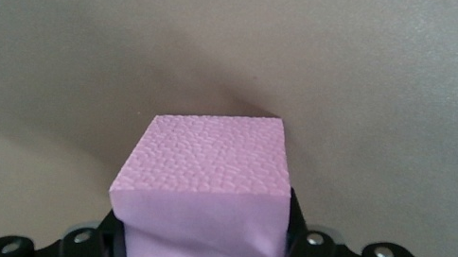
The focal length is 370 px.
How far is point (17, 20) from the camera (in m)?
0.167
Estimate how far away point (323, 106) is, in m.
0.168
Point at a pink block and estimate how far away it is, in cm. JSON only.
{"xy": [200, 191], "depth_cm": 11.9}
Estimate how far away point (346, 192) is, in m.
0.180
